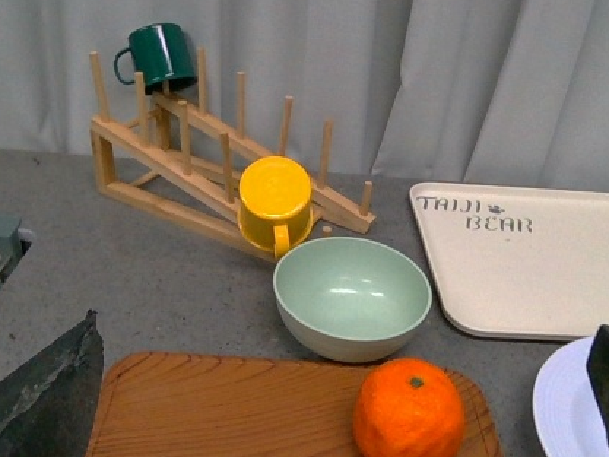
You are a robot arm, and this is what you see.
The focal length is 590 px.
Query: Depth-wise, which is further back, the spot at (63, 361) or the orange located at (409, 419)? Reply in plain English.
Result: Depth comparison of the spot at (63, 361) and the orange located at (409, 419): the farther is the orange located at (409, 419).
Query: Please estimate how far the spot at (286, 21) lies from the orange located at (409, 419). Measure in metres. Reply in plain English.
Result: The orange located at (409, 419) lies at a distance from the spot at (286, 21) of about 0.504 metres.
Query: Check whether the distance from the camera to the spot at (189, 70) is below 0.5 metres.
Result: No.
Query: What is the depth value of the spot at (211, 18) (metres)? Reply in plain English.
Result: The distance from the camera to the spot at (211, 18) comes out to 0.697 metres.
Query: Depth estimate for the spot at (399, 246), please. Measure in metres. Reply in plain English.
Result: From where the picture was taken, the spot at (399, 246) is about 0.661 metres away.
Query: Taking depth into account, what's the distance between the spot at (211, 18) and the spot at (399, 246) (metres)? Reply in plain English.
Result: In the real scene, the spot at (211, 18) and the spot at (399, 246) are separated by 0.351 metres, point to point.
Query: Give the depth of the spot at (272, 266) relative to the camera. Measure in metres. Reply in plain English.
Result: Looking through the camera, the spot at (272, 266) is about 0.614 metres away.
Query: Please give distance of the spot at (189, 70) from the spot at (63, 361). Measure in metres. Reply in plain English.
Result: The straight-line distance between the spot at (189, 70) and the spot at (63, 361) is 0.661 metres.
